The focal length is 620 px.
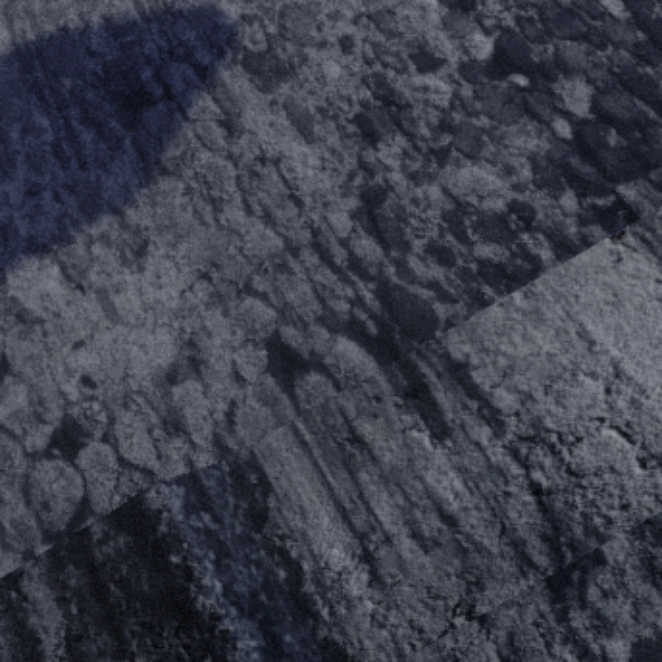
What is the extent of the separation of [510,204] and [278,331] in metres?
1.22

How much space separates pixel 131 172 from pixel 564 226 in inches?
83.1

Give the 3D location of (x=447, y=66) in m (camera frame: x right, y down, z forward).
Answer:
(0.57, -1.32, 3.16)

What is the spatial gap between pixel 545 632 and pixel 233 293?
1.90 m

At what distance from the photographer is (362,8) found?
3309mm

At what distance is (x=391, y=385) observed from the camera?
5.18 feet

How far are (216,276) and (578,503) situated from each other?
195 centimetres

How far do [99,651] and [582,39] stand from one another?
3.30m

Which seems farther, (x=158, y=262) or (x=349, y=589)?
(x=158, y=262)

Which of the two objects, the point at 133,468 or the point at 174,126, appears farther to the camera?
the point at 174,126

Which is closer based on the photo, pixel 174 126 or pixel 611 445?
pixel 611 445

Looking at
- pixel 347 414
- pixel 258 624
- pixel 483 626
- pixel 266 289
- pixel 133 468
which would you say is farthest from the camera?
pixel 266 289

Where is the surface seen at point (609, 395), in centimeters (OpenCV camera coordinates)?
(67, 16, 153)

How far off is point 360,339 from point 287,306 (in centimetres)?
37

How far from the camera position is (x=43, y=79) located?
3350mm

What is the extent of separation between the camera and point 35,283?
297 cm

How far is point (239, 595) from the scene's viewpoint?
1346 millimetres

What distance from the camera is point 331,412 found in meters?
1.57

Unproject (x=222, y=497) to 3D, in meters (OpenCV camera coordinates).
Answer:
(-0.27, 0.41, 1.48)

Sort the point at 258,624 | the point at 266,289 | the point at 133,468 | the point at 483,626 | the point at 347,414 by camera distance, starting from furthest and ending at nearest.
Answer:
the point at 266,289, the point at 133,468, the point at 483,626, the point at 347,414, the point at 258,624

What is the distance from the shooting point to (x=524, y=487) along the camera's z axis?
4.85 ft

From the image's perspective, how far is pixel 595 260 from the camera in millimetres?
1639

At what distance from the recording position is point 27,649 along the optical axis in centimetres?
131
